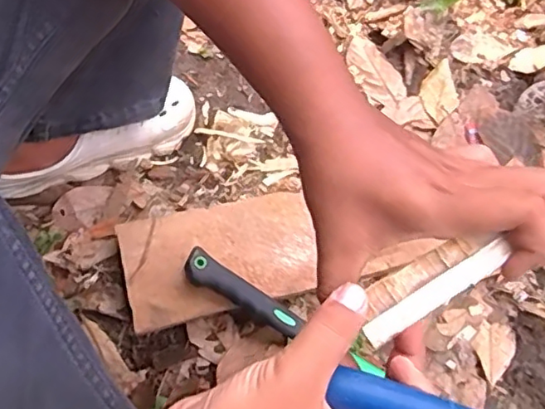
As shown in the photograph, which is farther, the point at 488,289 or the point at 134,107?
the point at 488,289

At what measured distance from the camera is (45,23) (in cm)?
37.5

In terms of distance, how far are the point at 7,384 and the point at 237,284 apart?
272 millimetres

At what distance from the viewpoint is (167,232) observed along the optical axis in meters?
0.611

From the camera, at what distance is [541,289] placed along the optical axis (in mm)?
664

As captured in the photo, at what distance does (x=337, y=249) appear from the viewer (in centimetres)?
33.2

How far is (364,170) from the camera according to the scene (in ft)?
1.050

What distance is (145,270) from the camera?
586mm

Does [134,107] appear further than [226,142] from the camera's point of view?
No

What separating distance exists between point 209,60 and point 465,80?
0.346 metres

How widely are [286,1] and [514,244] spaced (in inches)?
6.91

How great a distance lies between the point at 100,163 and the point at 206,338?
22.8 cm

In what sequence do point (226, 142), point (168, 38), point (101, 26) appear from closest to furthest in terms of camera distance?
point (101, 26)
point (168, 38)
point (226, 142)

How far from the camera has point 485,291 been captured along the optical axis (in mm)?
666

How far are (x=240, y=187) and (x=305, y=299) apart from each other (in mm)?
156

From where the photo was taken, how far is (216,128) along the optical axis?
0.706m

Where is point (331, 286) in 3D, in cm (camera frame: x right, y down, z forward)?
(3.3, 4.6, 33.8)

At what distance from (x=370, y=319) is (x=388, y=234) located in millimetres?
46

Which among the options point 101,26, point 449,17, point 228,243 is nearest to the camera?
point 101,26

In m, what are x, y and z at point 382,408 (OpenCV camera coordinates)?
(0.053, 0.099, 0.295)

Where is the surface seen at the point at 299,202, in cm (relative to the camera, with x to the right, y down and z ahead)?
(2.9, -0.2, 65.7)

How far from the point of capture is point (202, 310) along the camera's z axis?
58.0cm

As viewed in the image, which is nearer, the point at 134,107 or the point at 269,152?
the point at 134,107
